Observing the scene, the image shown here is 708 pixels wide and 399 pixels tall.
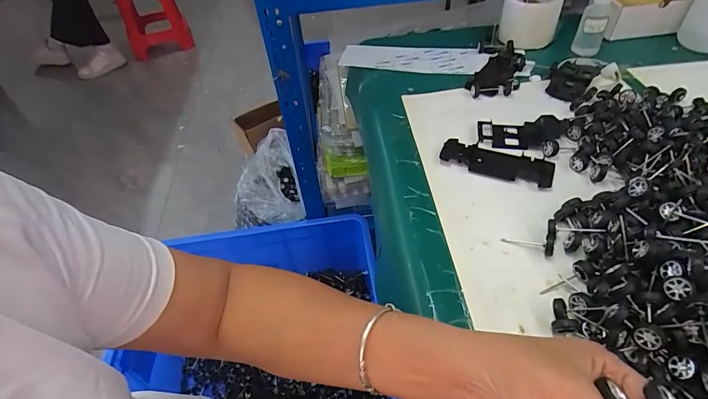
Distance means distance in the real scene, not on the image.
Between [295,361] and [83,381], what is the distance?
0.141 metres

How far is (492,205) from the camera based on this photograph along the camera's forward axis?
1.355ft

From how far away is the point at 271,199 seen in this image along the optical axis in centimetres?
115.6

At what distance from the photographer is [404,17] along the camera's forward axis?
100.3 cm

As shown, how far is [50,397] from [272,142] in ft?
3.699

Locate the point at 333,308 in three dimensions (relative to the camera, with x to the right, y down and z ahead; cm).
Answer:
(-1.5, 8.3, 29.3)

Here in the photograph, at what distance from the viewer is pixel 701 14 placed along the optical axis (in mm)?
582

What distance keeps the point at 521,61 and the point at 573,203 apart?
299mm

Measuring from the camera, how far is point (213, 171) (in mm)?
1647

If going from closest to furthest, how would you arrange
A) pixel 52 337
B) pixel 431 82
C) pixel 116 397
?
pixel 52 337, pixel 116 397, pixel 431 82

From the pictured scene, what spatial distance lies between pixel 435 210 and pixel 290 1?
43.6 centimetres

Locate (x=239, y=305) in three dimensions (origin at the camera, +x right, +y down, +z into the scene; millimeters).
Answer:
(-90, 83, 303)

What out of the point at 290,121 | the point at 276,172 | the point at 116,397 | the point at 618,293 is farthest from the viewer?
the point at 276,172

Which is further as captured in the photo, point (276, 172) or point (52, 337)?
point (276, 172)

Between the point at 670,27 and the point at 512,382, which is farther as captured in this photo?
the point at 670,27

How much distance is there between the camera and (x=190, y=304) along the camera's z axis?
28.7 centimetres

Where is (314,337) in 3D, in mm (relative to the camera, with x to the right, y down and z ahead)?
(-29, 101, 284)

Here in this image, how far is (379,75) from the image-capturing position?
61.8cm

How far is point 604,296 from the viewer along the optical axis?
31.1 cm

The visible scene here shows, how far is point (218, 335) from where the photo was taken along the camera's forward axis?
306mm

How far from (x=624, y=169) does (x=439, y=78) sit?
0.286 m

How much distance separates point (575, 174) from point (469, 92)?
7.48 inches

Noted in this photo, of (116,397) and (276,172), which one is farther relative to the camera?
(276,172)
